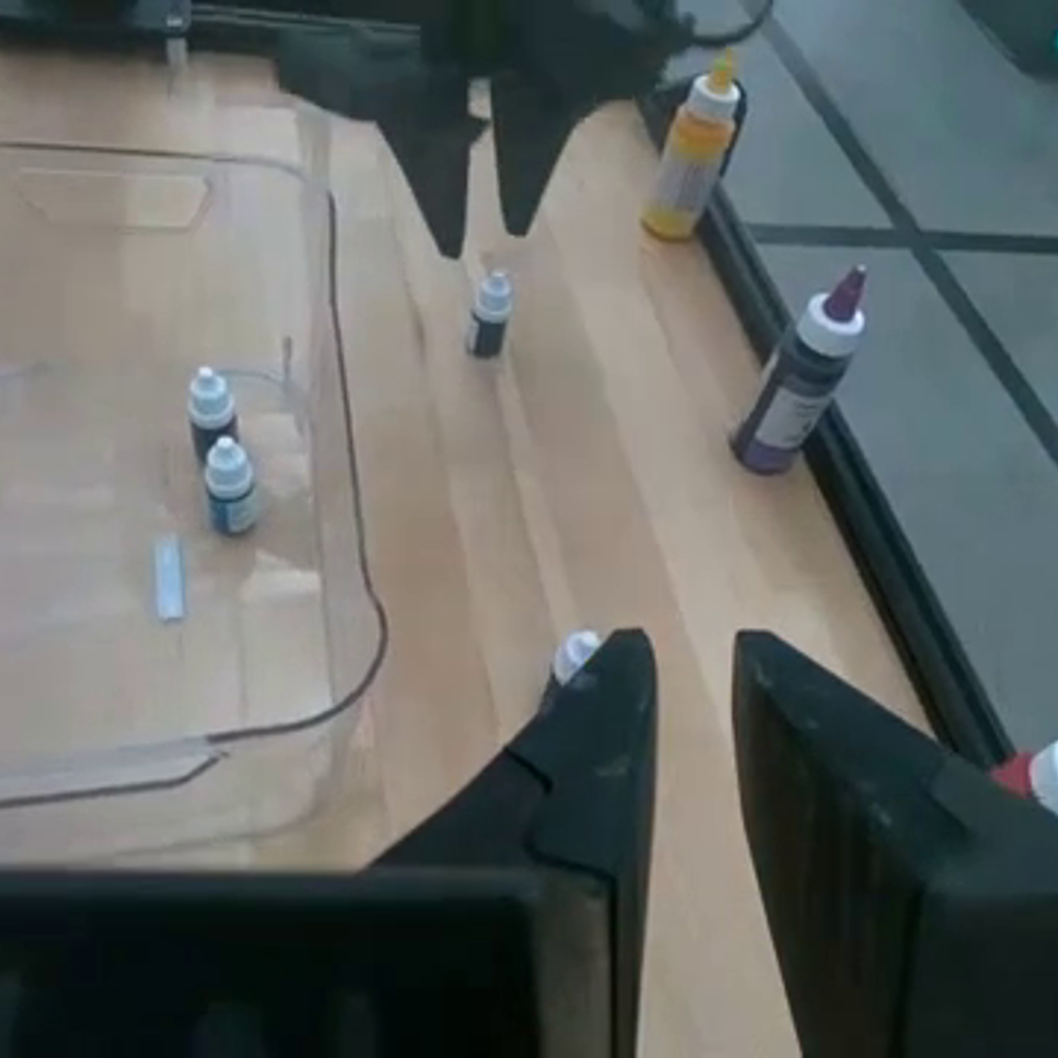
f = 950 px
To pick up the bottle near (815, 348), how wide is it across in centimeters?
Answer:
The real-world width of the bottle near (815, 348) is close to 3.5 cm.
Please tell me the depth of the bottle near (815, 348) as seen from the camera. Answer in centimeters.
Answer:
The z-distance from the camera to the bottle near (815, 348) is 44.0 cm.
